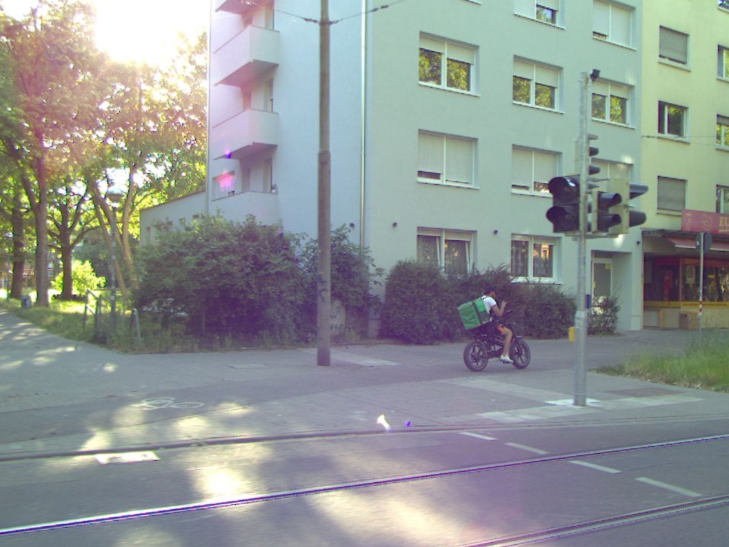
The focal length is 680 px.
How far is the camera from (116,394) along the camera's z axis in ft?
29.3

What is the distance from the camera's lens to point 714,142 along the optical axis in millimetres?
29539

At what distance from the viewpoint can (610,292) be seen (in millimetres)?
23438

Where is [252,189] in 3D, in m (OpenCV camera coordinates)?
(-3.95, -2.84, 23.69)

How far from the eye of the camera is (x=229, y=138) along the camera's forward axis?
969 inches

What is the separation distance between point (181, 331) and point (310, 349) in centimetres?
351

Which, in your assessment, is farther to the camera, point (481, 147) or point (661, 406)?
point (481, 147)

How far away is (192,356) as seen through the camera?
13.3 m

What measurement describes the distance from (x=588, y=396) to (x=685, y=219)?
63.7ft

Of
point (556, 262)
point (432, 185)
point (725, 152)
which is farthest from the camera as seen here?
point (725, 152)

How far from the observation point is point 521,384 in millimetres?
10987

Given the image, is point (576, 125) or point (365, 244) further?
point (365, 244)

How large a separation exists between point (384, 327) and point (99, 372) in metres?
8.96

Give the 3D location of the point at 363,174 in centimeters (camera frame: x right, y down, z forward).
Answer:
(-6, -272, 1956)

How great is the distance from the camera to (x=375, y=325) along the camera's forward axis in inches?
740

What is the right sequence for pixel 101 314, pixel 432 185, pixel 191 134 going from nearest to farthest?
pixel 101 314
pixel 432 185
pixel 191 134

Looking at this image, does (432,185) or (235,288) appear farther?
(432,185)

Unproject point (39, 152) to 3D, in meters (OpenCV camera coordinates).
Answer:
(-17.11, -6.11, 34.64)

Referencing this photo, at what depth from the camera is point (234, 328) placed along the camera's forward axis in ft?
56.5

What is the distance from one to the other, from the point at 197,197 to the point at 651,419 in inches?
992

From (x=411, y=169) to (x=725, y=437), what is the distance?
45.9 feet

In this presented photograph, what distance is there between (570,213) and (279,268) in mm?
9206

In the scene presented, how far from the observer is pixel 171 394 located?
30.1 feet
